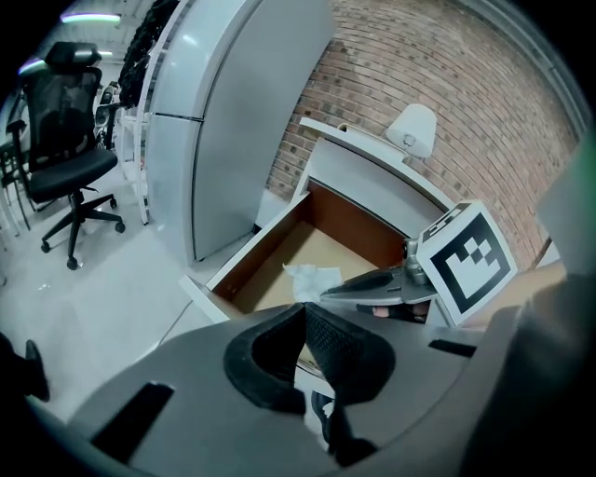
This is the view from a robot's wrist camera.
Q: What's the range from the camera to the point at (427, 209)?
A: ~201 millimetres
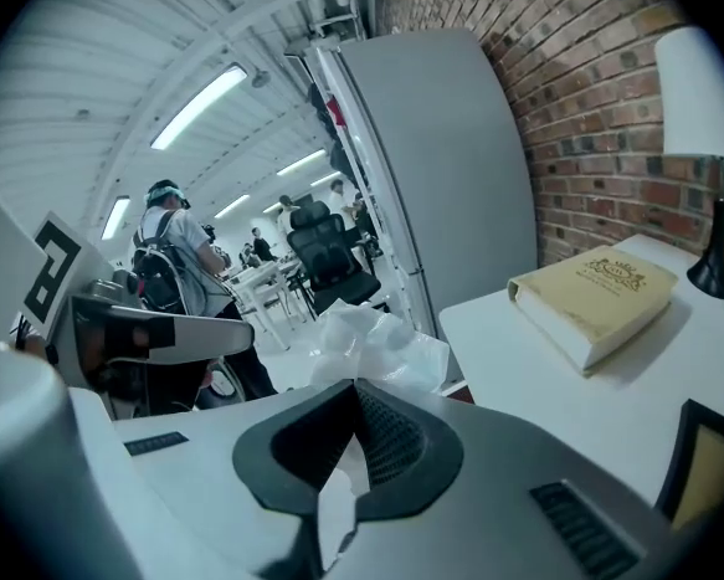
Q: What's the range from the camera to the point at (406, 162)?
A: ~492 millimetres
